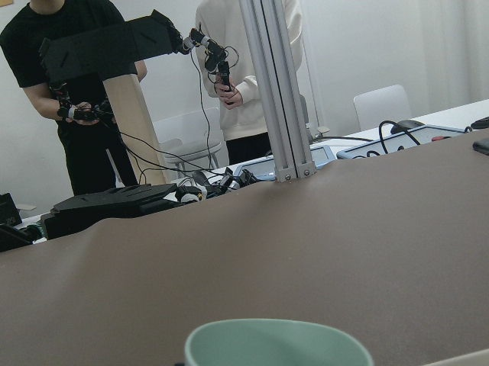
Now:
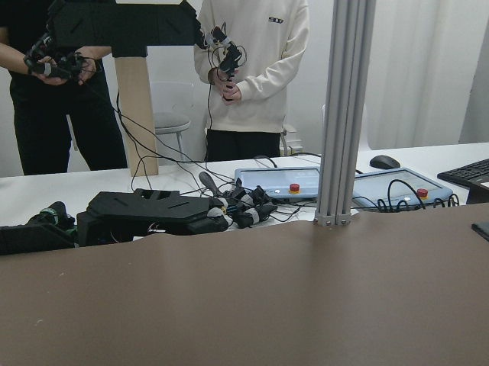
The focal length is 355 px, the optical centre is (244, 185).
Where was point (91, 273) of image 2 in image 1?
[28, 261]
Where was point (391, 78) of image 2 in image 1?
[430, 54]
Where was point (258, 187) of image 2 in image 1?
[244, 170]
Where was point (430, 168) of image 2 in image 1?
[462, 121]
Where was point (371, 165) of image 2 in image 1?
[392, 132]
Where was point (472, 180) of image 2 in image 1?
out of view
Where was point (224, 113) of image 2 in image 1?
[234, 121]
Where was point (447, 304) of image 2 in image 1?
[403, 226]
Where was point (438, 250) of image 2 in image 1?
[417, 177]
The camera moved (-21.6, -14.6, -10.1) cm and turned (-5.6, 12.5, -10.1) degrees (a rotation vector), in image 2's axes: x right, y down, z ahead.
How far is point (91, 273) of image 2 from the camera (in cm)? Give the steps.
Same point in image 1: (28, 261)
Lens distortion: small
Corrected for the turn = (28, 261) rotated by (5.6, -12.5, 10.1) degrees = (-102, 183)
Shift in x = -102 - 91 = -193 px
Pixels from centre = -102 - 244 = -346 px
Depth = (focal length * move right - pixels from centre * move ahead) / shift = (355 * (-21.6) - (-346) * (-10.1)) / (-193) = (-7668 - 3494.6) / (-193) = -11162.6 / (-193) = 57.8 cm
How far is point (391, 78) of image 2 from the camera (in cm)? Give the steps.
Same point in image 1: (430, 54)
Lens distortion: small
Corrected for the turn = (430, 54) rotated by (5.6, -12.5, 10.1) degrees = (366, 54)
Shift in x = 366 - 391 = -25 px
Pixels from centre = 366 - 244 = 122 px
Depth = (focal length * move right - pixels from centre * move ahead) / shift = (355 * (-21.6) - 122 * (-10.1)) / (-25) = (-7668 - (-1232.2)) / (-25) = -6435.8 / (-25) = 257.4 cm
